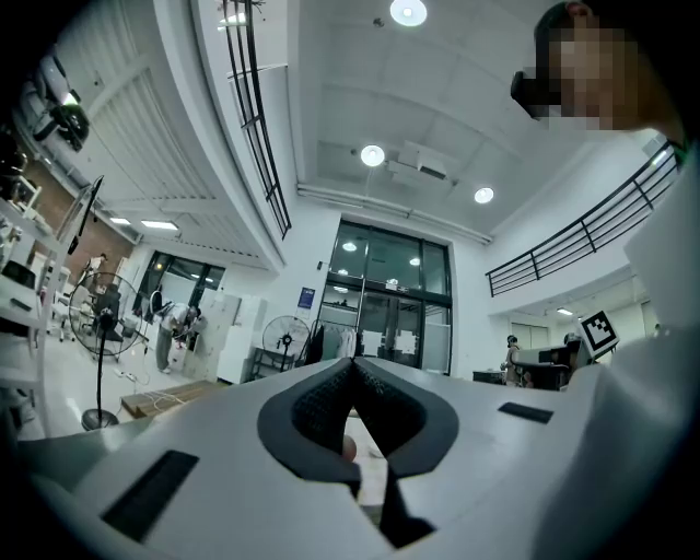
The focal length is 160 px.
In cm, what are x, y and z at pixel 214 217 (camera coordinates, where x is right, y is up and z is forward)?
(-250.3, 114.2, 243.3)

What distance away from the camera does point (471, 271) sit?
5.01 meters

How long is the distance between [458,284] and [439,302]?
900mm

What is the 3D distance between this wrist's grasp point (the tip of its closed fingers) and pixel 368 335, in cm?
426.8

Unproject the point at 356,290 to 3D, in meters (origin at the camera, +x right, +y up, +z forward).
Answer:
(0.133, -0.309, 4.478)

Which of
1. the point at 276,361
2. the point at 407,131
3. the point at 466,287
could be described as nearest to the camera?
the point at 276,361

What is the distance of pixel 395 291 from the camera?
457.1 cm

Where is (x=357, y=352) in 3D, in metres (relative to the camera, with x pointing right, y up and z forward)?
(0.128, -1.591, 3.387)

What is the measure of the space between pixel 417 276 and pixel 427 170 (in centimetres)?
306.6

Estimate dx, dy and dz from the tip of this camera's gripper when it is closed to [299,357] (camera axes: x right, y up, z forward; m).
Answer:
(-1.151, -1.667, 3.244)

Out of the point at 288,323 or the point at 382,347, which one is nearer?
the point at 288,323

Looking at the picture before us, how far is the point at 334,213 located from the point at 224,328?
4.21 m

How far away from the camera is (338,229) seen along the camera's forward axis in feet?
16.87

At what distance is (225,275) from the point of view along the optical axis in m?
3.73

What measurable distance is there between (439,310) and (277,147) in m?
6.00

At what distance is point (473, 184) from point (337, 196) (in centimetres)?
453.3

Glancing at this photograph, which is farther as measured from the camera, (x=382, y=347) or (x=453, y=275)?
(x=453, y=275)

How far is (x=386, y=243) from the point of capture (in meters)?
5.28

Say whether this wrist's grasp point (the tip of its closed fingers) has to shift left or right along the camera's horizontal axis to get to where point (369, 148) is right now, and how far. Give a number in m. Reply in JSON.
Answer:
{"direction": "right", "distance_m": 0.426}

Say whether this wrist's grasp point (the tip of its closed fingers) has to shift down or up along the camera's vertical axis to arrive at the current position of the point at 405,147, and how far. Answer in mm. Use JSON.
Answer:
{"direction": "up", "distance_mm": 3474}

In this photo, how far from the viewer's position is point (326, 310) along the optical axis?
416.9 centimetres

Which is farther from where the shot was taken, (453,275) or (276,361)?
(453,275)

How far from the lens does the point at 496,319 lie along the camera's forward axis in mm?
4545

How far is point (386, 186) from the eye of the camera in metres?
5.12

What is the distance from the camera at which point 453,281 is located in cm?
492.5

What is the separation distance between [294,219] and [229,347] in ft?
12.22

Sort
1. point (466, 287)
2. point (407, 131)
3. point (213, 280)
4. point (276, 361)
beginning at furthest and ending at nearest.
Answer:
point (466, 287)
point (213, 280)
point (407, 131)
point (276, 361)
